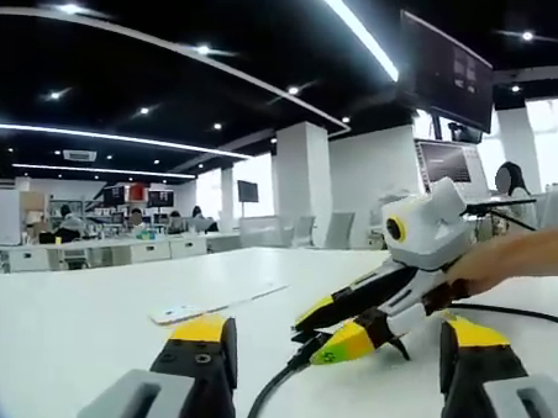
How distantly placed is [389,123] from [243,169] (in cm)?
356.3

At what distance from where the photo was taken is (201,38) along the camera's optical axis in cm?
245.8

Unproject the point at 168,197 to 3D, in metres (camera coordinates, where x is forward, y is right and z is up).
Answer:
(5.023, -2.285, 0.201)

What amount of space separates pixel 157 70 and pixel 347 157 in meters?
4.048

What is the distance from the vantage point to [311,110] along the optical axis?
4.390 m

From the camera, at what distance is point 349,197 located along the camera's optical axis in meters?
5.232

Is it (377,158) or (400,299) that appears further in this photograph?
(377,158)

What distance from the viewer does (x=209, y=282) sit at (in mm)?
564

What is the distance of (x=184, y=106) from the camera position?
402.0 centimetres

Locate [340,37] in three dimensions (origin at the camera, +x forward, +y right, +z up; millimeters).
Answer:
(2515, 619, 2004)

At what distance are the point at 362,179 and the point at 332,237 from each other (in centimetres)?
292.0

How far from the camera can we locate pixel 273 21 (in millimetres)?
2280

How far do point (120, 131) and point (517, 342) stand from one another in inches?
228.11

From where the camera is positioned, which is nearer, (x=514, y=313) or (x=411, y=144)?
(x=514, y=313)

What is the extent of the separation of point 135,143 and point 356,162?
192.32 inches

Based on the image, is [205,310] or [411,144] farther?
[411,144]

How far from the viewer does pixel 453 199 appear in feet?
0.633

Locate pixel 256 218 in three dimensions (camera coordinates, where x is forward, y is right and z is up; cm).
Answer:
(254.5, -22.4, -9.6)

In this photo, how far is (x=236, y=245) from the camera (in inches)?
112.52

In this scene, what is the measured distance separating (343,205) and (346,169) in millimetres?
760

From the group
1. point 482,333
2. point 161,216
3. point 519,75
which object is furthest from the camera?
point 161,216

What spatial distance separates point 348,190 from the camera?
17.254 ft

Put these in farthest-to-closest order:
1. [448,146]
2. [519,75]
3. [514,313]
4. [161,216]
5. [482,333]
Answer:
[161,216] → [519,75] → [448,146] → [514,313] → [482,333]
